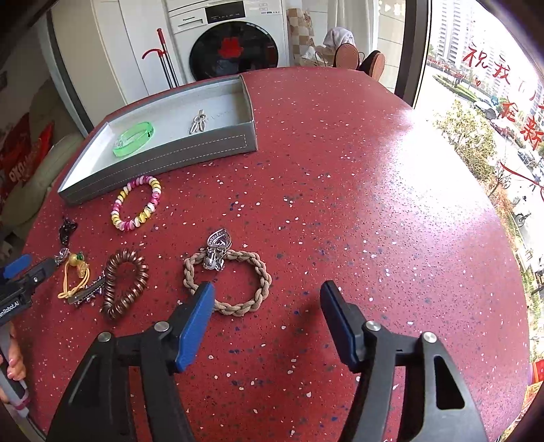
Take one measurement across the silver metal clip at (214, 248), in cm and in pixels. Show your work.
True size ~ 1.5 cm
Opposite edges: (206, 247), (227, 251)
Size in pixels = sqrt((227 - 206)**2 + (251 - 247)**2) = 21 px
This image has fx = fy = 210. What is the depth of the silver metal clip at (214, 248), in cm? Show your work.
Distance = focal length * true size / size in pixels = 210 * 1.5 / 21 = 15.0 cm
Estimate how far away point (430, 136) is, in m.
0.217
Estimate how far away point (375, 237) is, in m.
0.145
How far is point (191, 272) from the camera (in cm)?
13.6
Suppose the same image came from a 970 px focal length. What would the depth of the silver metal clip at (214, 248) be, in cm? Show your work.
Distance = focal length * true size / size in pixels = 970 * 1.5 / 21 = 69.3 cm
